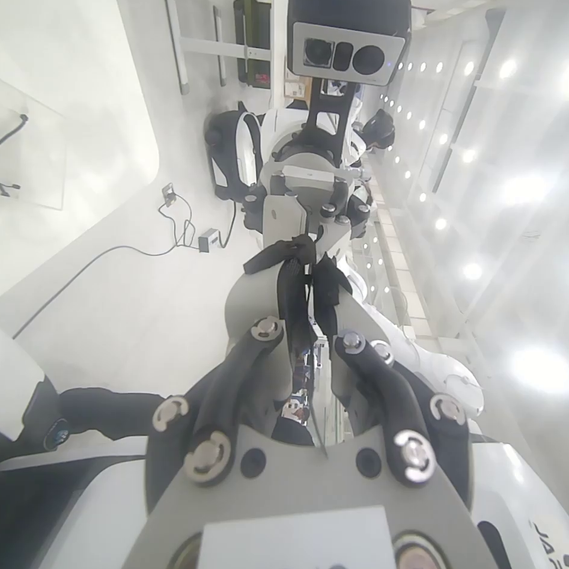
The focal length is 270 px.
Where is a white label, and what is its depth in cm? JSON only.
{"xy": [341, 550], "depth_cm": 4.6}
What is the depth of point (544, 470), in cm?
390.3
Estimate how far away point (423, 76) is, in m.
6.170
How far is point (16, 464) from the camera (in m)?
0.479
